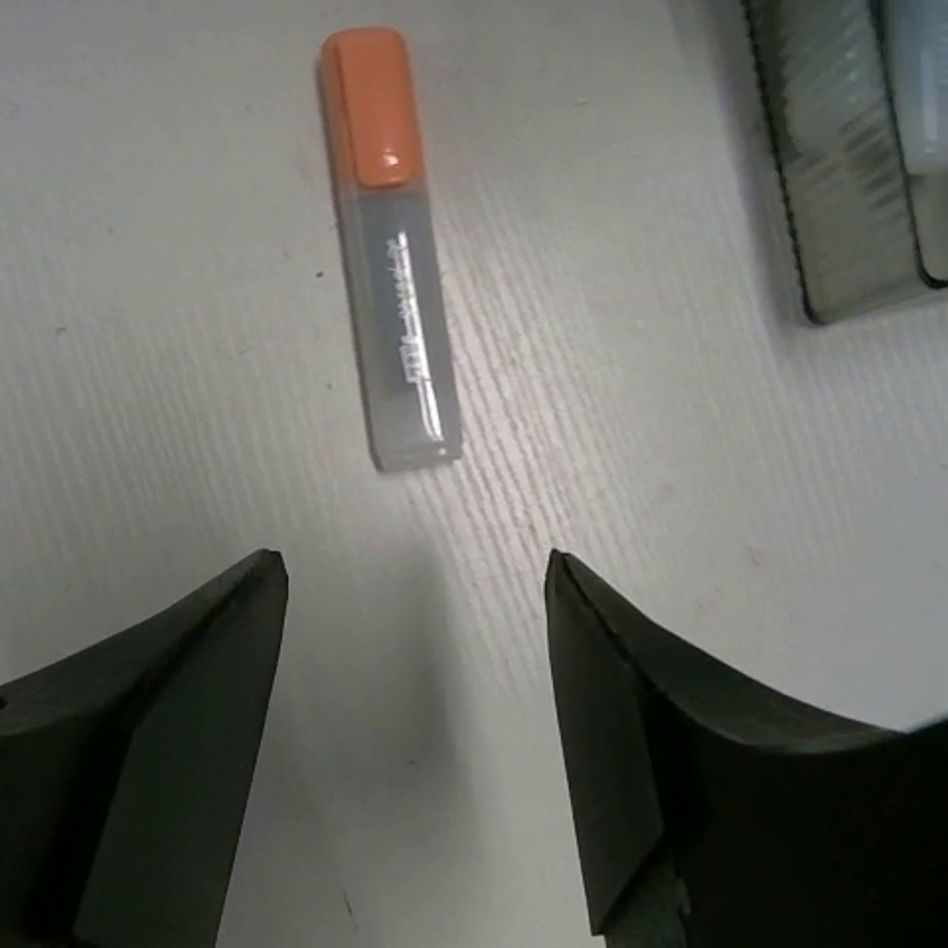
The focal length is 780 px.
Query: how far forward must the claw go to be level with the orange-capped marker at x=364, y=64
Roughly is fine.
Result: Moving straight along its axis, the tool tip reaches the level of the orange-capped marker at x=364, y=64 after 5 inches.
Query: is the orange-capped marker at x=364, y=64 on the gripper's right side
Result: no
